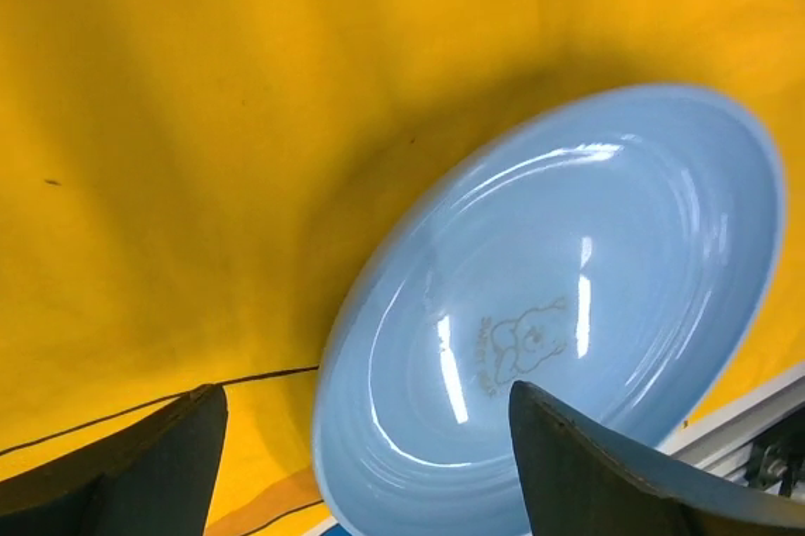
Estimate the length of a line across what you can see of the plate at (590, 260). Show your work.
True span: about 19.8 cm
Edge pixels: (315, 470), (777, 155)
Span in the image = sqrt((777 - 315)^2 + (470 - 155)^2) = 559 px
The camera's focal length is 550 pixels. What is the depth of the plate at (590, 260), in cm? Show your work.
Depth = focal length * true span / span in the image = 550 * 19.8 / 559 = 19.5 cm
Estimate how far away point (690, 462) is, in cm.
36.3
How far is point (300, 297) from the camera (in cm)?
17.4
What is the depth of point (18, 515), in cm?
6.4
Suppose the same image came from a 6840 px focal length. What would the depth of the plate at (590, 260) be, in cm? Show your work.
Depth = focal length * true span / span in the image = 6840 * 19.8 / 559 = 242.3 cm
